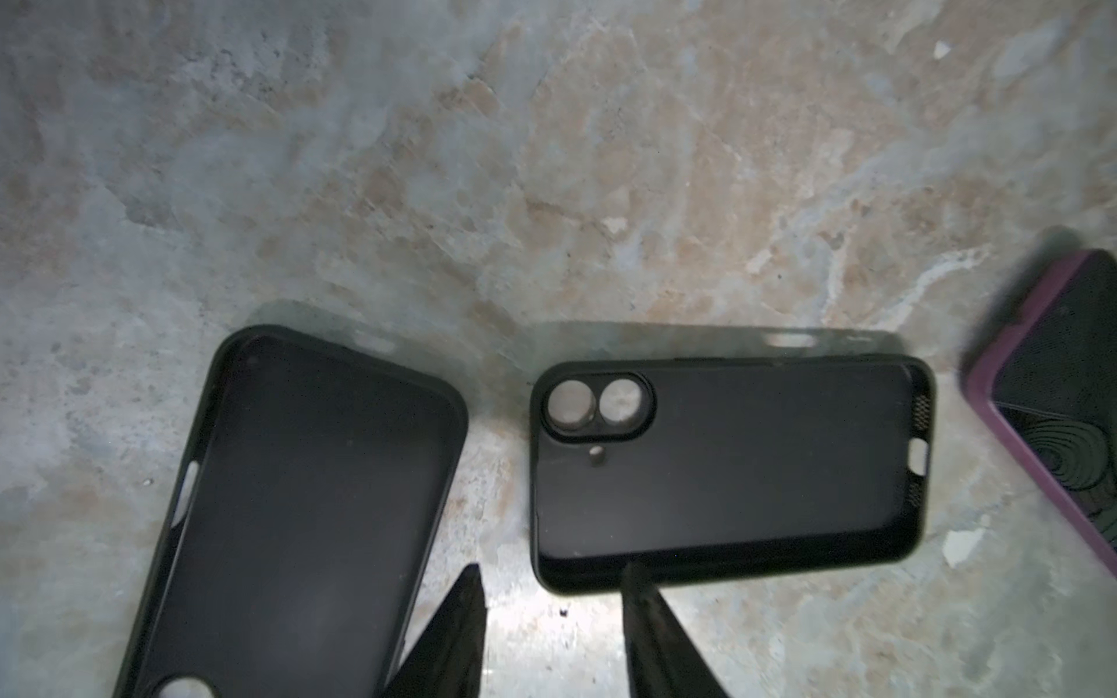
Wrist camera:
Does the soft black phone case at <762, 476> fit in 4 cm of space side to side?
No
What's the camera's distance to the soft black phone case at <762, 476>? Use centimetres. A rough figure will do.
14 cm
